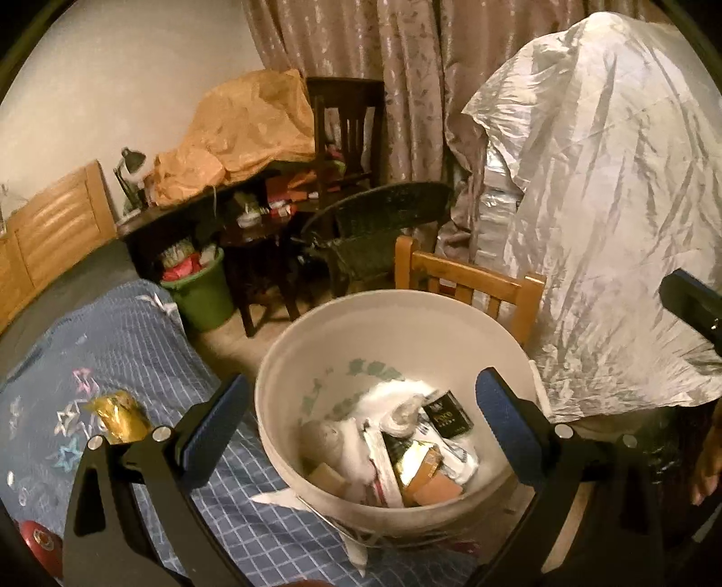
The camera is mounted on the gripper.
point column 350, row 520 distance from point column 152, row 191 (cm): 170.7
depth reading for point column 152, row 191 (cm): 112.5
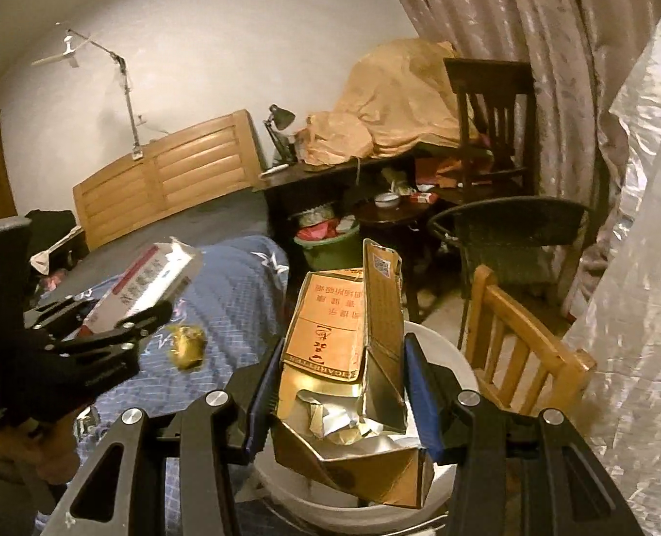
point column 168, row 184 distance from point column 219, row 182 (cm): 37.0
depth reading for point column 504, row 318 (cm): 37.5
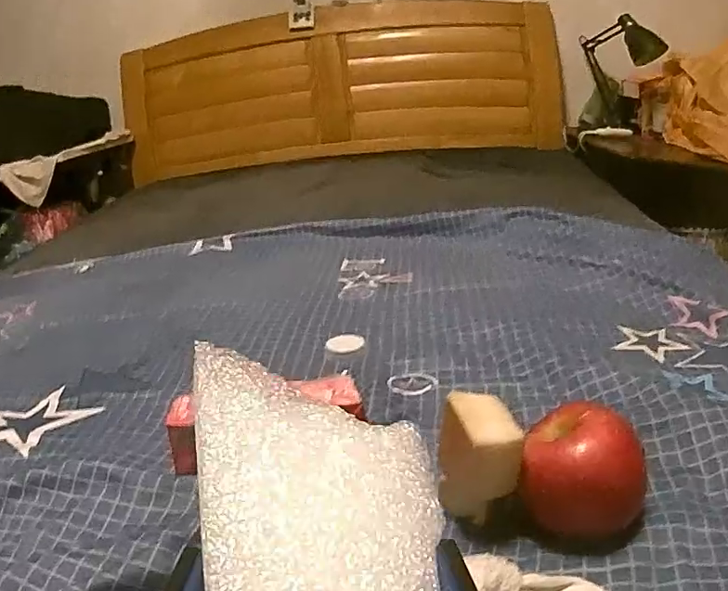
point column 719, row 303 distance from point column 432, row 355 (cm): 34.2
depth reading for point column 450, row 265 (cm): 74.3
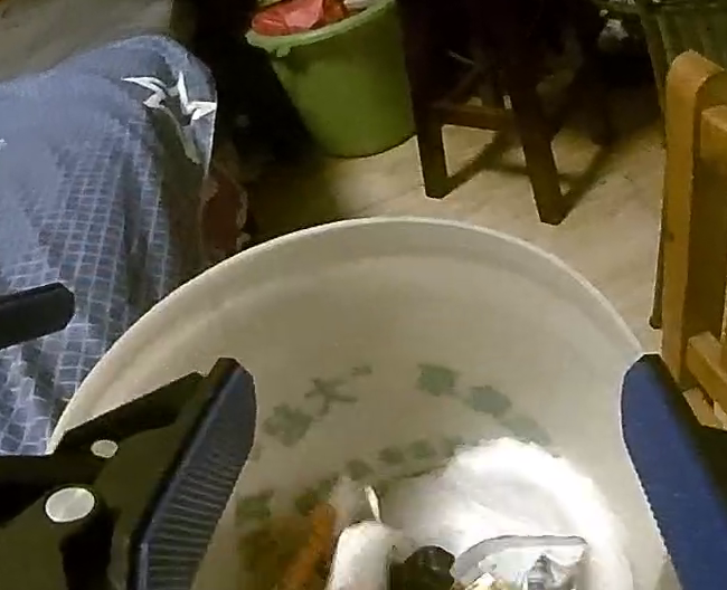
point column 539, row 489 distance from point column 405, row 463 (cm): 9.3
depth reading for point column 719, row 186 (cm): 35.3
